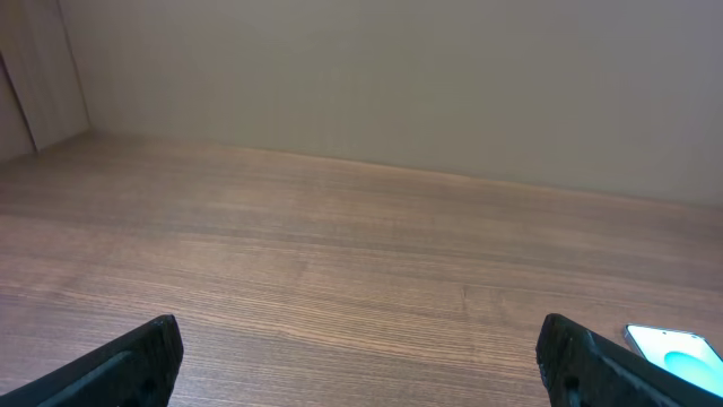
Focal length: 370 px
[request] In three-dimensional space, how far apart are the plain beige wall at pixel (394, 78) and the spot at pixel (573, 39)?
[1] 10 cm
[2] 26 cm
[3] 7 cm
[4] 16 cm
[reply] 2
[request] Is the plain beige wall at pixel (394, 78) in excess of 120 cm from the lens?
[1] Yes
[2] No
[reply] 2
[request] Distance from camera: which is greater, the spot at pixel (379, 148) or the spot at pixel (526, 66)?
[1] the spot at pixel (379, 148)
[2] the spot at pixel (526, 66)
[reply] 1
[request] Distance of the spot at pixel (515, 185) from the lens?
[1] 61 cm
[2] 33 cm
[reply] 1
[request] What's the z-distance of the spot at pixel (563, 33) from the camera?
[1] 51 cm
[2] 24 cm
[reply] 1
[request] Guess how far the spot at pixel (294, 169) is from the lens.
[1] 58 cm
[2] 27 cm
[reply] 1
